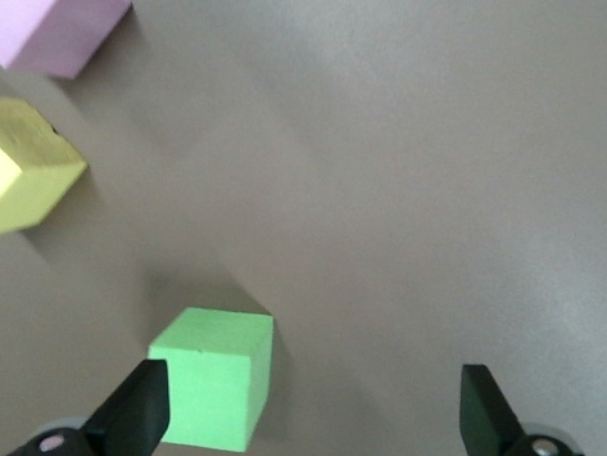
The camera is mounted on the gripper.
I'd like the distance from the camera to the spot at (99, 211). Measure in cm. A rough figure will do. 35 centimeters
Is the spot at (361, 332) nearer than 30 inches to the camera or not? yes
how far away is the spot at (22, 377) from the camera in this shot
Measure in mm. 383 millimeters
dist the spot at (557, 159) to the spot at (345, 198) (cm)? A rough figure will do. 13 centimeters
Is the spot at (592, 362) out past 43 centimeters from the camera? no
